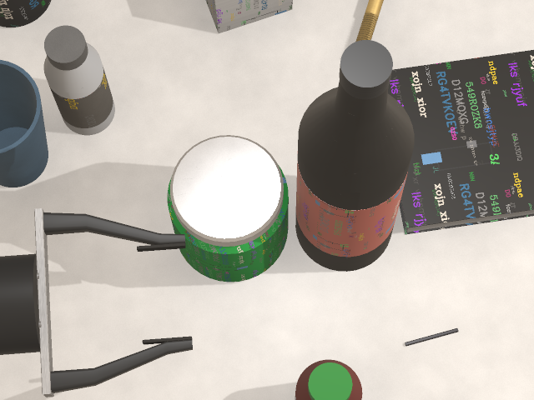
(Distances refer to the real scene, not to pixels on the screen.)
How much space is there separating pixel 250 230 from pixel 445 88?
22.6 centimetres

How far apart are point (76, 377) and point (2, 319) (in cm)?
6.5

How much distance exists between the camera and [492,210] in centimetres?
103.0

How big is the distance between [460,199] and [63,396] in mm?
338

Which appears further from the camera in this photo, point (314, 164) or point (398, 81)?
point (398, 81)

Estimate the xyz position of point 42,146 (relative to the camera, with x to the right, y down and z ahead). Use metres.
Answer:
(-0.172, -0.041, 1.019)

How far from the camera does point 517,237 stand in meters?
1.041

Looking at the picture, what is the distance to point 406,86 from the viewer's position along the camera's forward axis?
3.493 feet

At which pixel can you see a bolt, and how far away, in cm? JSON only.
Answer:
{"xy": [370, 20], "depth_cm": 108.8}

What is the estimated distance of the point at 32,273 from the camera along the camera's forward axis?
90.9 centimetres

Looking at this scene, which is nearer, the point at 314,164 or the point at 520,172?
the point at 314,164

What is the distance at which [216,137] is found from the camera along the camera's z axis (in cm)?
96.3

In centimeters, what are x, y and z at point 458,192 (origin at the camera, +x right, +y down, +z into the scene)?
(14.9, -0.6, 103.5)

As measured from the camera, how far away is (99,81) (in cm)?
100.3

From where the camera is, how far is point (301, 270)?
1.035 metres

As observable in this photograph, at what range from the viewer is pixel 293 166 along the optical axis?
106.3 centimetres

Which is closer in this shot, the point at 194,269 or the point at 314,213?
the point at 314,213

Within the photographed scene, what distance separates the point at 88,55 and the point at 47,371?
0.234 m
